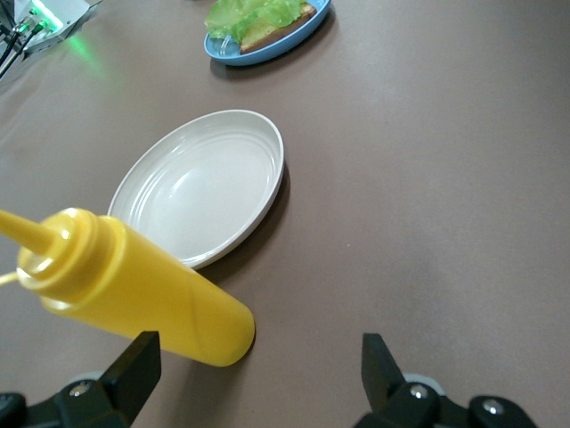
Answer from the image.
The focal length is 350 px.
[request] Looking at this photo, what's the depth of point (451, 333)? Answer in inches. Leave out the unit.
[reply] 8.0
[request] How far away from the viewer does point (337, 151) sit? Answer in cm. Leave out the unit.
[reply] 32.1
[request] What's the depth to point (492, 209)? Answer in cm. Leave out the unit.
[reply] 23.6
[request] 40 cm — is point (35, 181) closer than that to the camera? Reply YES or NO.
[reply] NO.
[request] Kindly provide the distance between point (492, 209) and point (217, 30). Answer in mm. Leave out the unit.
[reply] 455
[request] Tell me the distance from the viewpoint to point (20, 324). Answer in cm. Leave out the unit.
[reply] 35.1
